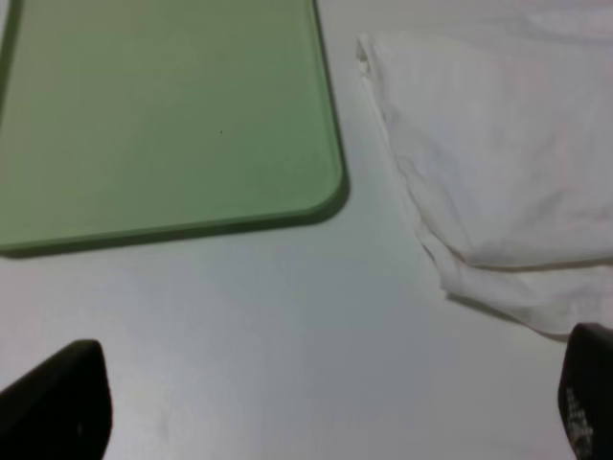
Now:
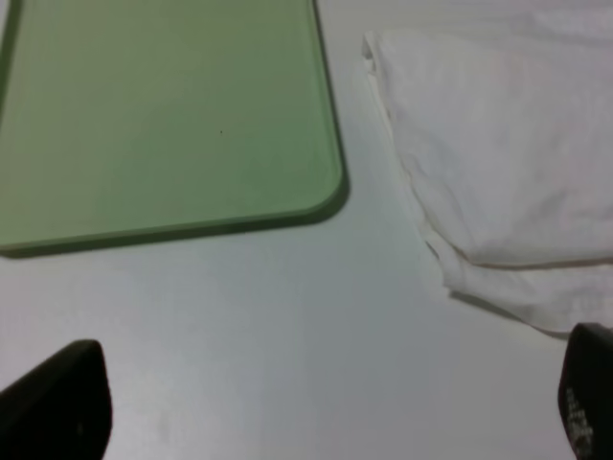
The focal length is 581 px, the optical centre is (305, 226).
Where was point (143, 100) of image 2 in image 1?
[143, 101]
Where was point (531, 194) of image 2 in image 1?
[528, 195]
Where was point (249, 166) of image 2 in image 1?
[248, 167]
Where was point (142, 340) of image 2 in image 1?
[141, 340]
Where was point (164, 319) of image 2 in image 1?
[163, 319]
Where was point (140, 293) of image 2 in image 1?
[139, 293]
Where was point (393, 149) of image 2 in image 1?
[391, 151]
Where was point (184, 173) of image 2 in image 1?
[183, 174]
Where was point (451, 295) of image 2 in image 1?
[448, 298]
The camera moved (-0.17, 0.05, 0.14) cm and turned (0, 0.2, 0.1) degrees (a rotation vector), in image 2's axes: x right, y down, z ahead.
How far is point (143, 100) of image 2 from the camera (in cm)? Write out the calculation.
Match in image 1: (143, 101)
Lens distortion: small
With the camera's turn undone = (143, 101) rotated by (0, -0.2, -0.1) degrees = (141, 101)
Parallax in x = 141 - 143 = -2 px, too small to triangulate
Depth by eye ≈ 33.9 cm
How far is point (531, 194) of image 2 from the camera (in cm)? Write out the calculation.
Match in image 1: (528, 195)
Lens distortion: small
With the camera's turn undone = (528, 195) rotated by (0, -0.2, -0.1) degrees = (526, 195)
Parallax in x = 526 - 531 = -5 px, too small to triangulate
Depth by eye ≈ 27.1 cm
